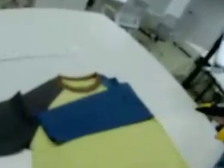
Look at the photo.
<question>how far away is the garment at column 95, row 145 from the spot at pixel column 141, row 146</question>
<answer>around 11.9 cm</answer>
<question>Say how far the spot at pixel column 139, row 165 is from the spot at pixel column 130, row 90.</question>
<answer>around 25.2 cm</answer>
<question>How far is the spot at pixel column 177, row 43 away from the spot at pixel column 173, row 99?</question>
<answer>around 473.6 cm</answer>
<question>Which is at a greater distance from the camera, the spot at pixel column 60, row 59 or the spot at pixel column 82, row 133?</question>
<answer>the spot at pixel column 60, row 59</answer>
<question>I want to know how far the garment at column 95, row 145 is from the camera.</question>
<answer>around 31.9 cm</answer>
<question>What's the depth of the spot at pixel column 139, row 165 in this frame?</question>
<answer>around 31.9 cm</answer>
